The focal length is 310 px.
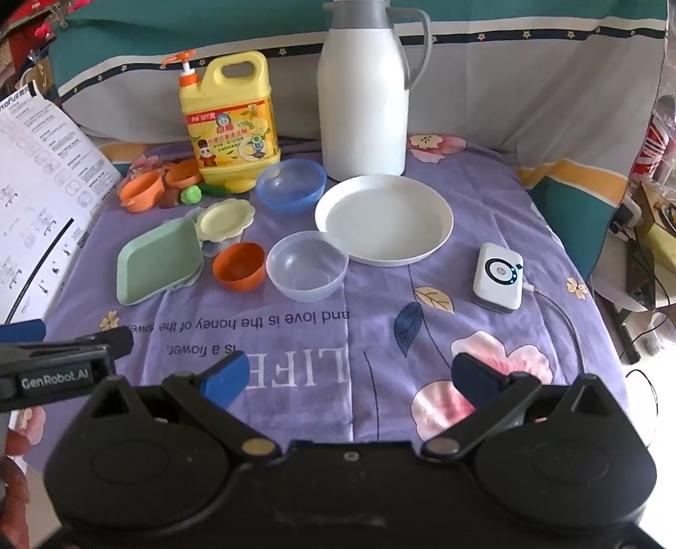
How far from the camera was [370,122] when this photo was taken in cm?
42.5

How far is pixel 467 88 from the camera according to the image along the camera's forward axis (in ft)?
1.60

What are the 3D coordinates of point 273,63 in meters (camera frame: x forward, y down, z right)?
(0.489, -0.419, -0.145)

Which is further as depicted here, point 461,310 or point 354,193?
point 354,193

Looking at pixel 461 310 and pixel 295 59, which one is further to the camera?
pixel 295 59

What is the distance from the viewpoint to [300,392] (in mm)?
286

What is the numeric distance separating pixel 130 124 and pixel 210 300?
50.0cm

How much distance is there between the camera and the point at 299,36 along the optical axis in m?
0.44

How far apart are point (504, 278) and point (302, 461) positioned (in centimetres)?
35.4

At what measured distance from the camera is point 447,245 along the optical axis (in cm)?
40.7

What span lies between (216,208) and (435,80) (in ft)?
1.50

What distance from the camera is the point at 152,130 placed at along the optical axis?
517 millimetres

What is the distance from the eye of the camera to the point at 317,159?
560 mm

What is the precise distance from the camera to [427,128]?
0.56 meters

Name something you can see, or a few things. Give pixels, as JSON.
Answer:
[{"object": "ring light", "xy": [499, 276]}]

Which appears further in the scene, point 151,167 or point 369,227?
point 151,167

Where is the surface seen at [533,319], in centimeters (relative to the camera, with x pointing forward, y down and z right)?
(32.5, 4.7, 21.8)

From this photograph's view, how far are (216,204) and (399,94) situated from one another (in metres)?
0.34
